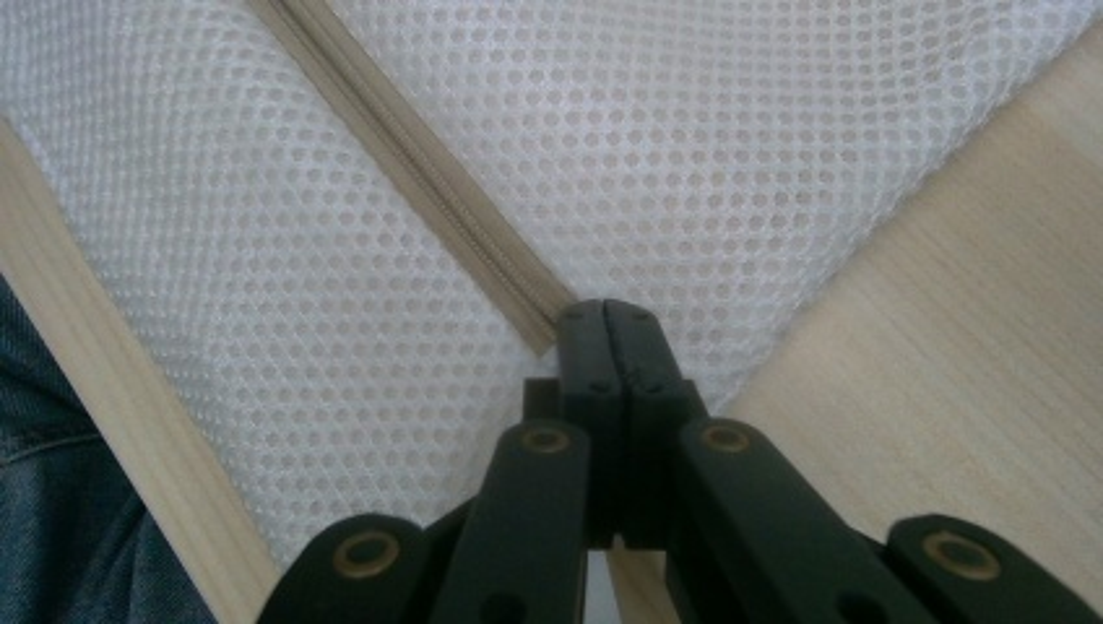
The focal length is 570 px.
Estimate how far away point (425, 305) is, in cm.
11.2
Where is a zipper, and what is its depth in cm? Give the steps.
Location: (435, 183)
Edge pixels: (392, 180), (437, 141)
Span in pixels = √((437 - 392)² + (180 - 141)²) = 60 px
Actual span ≈ 1.3 cm
Distance from the camera = focal length × actual span / span in pixels = 570 × 1.3 / 60 = 12.3 cm
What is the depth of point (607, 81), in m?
0.119
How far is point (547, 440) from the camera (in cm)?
6.7
